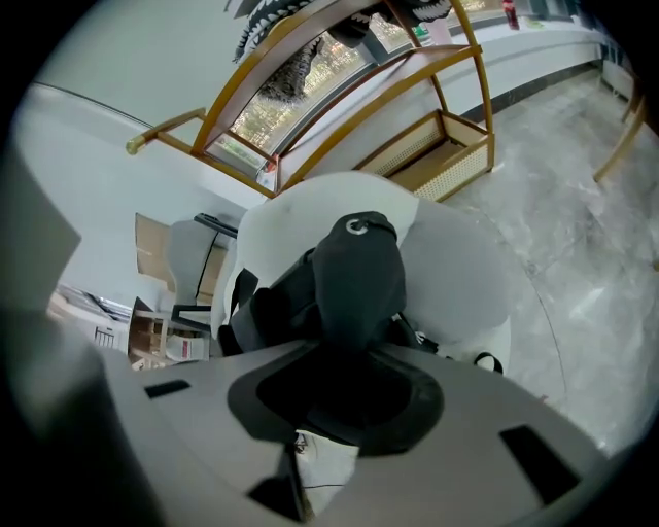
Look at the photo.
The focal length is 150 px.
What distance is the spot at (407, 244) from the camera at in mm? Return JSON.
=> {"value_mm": 266}
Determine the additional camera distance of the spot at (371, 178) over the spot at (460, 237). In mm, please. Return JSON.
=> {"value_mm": 50}
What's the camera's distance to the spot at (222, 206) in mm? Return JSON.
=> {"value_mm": 612}
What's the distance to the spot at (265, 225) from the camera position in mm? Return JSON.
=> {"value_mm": 358}
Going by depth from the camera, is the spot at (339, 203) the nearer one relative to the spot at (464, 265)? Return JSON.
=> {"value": false}
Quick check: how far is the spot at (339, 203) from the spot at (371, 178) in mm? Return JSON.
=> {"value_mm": 77}
